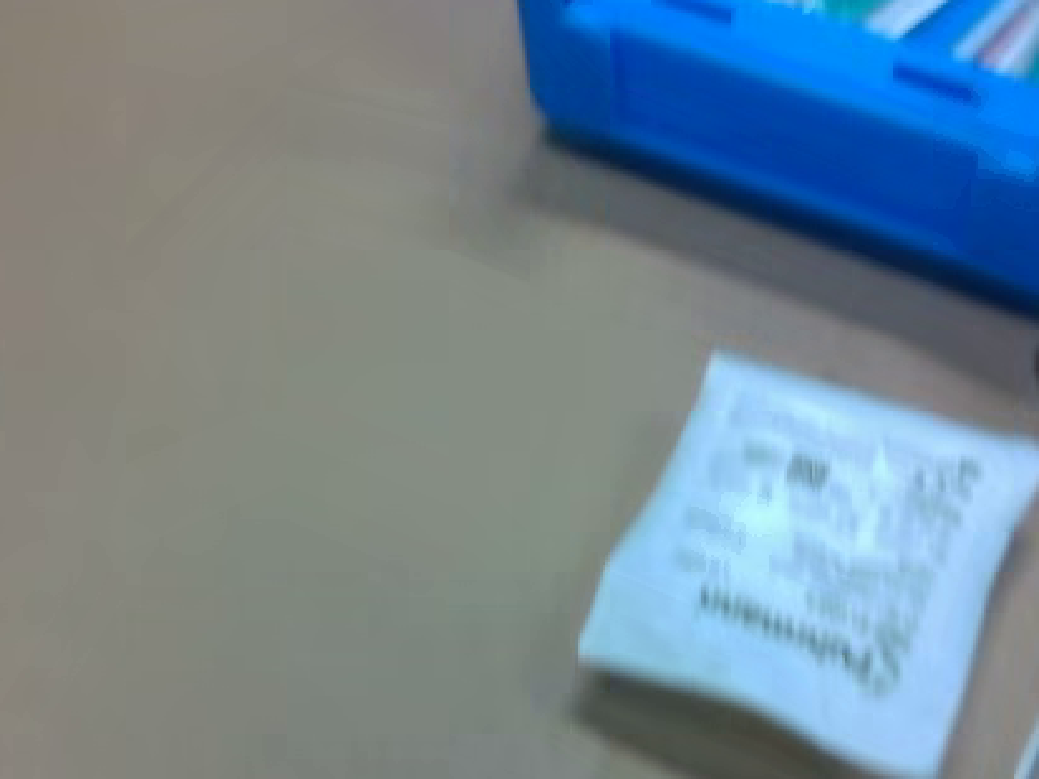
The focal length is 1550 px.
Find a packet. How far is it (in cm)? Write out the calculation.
Location: (810, 558)
Opposite edges: (648, 501), (982, 618)
Size in pixels = √((982 − 648)² + (618 − 501)²) = 354 px
Actual size ≈ 7.0 cm
Depth = focal length × actual size ÷ size in pixels = 1550 × 7.0 ÷ 354 = 30.6 cm
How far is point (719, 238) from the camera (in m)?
0.404
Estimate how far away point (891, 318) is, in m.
0.384
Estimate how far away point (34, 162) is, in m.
0.433
